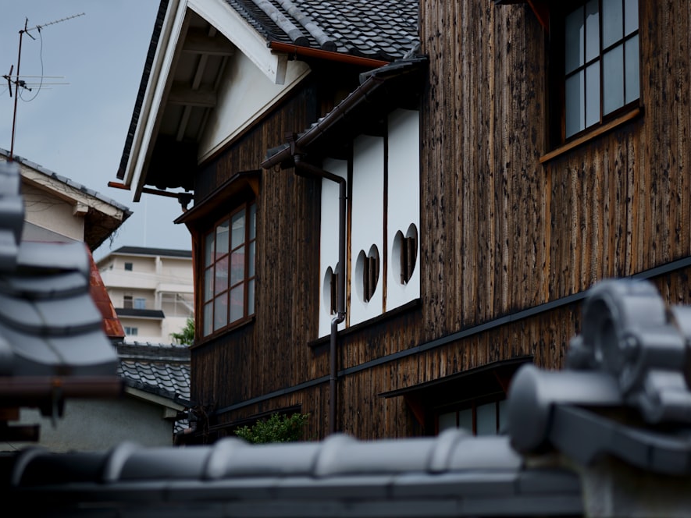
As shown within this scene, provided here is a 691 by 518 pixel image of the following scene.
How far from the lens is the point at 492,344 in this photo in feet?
32.9

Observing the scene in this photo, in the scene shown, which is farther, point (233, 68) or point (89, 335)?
point (233, 68)

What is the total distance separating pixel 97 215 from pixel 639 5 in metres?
14.1

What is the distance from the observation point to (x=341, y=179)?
13440 millimetres

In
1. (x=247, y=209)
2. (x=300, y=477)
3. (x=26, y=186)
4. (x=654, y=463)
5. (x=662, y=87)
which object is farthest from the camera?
(x=26, y=186)

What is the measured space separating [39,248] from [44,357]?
1.98 ft

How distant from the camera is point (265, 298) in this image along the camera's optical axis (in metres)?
15.7

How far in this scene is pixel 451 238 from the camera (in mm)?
10892

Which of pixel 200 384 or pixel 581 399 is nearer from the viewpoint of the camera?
pixel 581 399

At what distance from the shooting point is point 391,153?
12470 millimetres

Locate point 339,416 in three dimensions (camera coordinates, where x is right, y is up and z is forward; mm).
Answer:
(-72, -1828, 13143)

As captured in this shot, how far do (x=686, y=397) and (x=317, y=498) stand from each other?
48.8 inches

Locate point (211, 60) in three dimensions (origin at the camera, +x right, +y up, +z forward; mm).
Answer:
(-2133, 3176, 18112)

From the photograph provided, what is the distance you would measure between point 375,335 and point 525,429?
9079 millimetres

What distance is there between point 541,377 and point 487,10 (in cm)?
772

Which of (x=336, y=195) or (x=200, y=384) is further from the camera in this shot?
(x=200, y=384)

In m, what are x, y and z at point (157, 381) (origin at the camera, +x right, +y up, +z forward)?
(-3.50, -2.28, 21.07)

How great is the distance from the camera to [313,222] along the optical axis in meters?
14.5

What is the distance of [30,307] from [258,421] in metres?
10.2

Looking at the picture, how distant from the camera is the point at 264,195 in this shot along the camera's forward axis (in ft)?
52.8

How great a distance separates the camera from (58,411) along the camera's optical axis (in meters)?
4.04

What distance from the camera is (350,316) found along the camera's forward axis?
43.1 feet

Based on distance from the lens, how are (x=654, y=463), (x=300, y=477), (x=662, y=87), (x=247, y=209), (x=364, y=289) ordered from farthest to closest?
(x=247, y=209), (x=364, y=289), (x=662, y=87), (x=300, y=477), (x=654, y=463)
